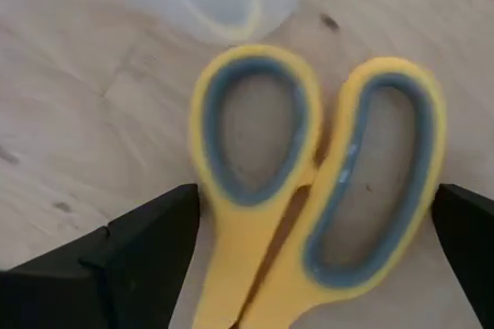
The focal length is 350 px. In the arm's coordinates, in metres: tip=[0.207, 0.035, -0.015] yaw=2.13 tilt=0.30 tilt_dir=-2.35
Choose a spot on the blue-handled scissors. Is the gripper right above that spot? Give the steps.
Blue-handled scissors: pixel (302, 284)
Where the gripper would land: (318, 196)
Gap right in the picture ≈ -0.004 m
Gap up in the picture ≈ -0.026 m
Picture right, in the arm's axes = (cos(yaw), sin(yaw)) = (cos(2.13), sin(2.13)) = (-0.531, 0.848)
Picture up, in the arm's axes = (-sin(yaw), cos(yaw)) = (-0.848, -0.531)
Move = gap right · picture right + gap up · picture up = -0.004 · (-0.531, 0.848) + (-0.026) · (-0.848, -0.531) = (0.024, 0.010) m
Goal = tip + move = (0.207, 0.035) + (0.024, 0.010) = (0.231, 0.045) m
Length of the move = √(0.024² + 0.010²) = 0.026 m
Lined up (within 0.02 m)? 0.026 ≥ 0.02, so no
